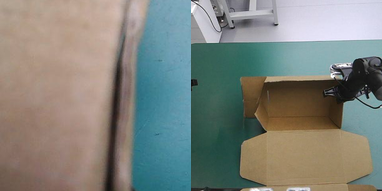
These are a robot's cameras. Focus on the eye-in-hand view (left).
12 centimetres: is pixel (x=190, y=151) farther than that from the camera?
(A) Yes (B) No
(A)
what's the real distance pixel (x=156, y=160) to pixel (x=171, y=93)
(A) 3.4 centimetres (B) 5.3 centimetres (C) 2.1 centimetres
(B)
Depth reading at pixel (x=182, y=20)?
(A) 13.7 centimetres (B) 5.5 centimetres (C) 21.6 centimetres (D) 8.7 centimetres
(C)
